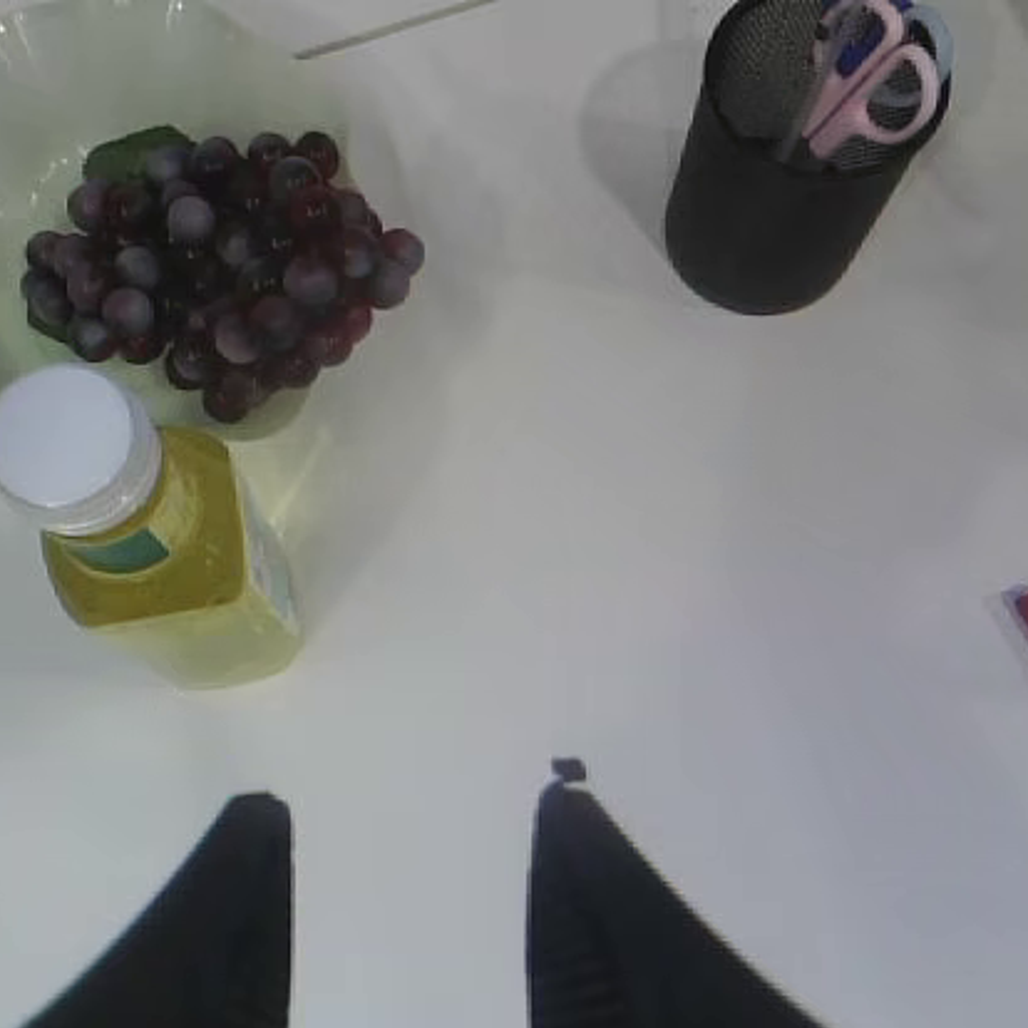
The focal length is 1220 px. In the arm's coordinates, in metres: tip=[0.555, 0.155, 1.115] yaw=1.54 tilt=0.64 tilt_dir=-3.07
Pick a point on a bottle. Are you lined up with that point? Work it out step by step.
Bottle: at (150, 532)
Where the gripper would land if lowered vertically: (461, 900)
Error right in the picture ≈ -0.082 m
Error up in the picture ≈ 0.096 m
Picture right, in the arm's axes = (cos(yaw), sin(yaw)) = (cos(1.54), sin(1.54)) = (0.031, 1.000)
Picture up, in the arm's axes = (-sin(yaw), cos(yaw)) = (-1.000, 0.031)
Move = error right × picture right + error up × picture up = -0.082 × (0.031, 1.000) + 0.096 × (-1.000, 0.031) = (-0.099, -0.079) m
New position = tip + move = (0.555, 0.155) + (-0.099, -0.079) = (0.456, 0.076) m
Distance to move = √((-0.099)² + (-0.079)²) = 0.127 m
Lined up (within 0.02 m)? 0.127 ≥ 0.02, so no
